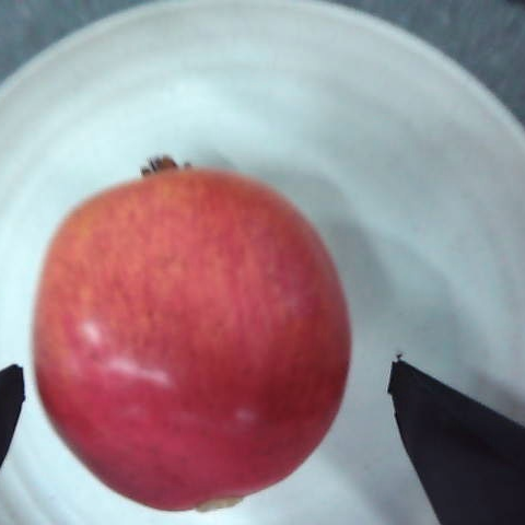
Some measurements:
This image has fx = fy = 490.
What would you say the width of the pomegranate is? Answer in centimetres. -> The pomegranate: about 6.9 centimetres.
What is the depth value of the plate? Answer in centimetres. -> The plate sits about 15.2 centimetres away.
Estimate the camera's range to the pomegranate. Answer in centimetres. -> Roughly 9.1 centimetres from the viewpoint.
